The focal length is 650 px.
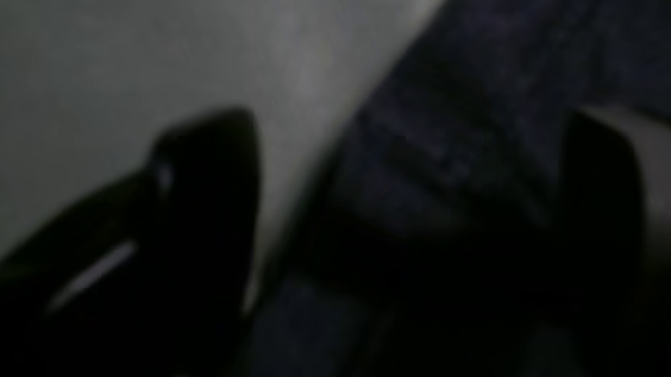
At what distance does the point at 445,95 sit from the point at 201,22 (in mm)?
54

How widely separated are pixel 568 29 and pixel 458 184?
0.145 ft

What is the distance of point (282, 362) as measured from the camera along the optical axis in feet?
0.431

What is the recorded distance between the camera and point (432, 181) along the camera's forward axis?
0.445 ft

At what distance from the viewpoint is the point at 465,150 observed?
137mm

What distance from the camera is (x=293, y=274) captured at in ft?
0.439

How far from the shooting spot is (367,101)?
0.454 ft

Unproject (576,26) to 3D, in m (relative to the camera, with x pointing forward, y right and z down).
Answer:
(0.141, 0.055, -0.037)

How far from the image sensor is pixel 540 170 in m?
0.136

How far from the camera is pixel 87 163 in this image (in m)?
0.137

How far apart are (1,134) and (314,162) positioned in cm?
6.1

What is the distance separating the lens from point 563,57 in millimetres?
140

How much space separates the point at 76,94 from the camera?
0.454 ft

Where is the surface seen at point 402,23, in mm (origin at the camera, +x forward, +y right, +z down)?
(142, 15, -36)

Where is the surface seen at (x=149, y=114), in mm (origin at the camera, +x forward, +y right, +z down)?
(138, -37, -15)

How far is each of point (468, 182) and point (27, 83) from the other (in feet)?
0.301

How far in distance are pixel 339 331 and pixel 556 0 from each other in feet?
0.286

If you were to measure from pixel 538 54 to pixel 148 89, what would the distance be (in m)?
0.084
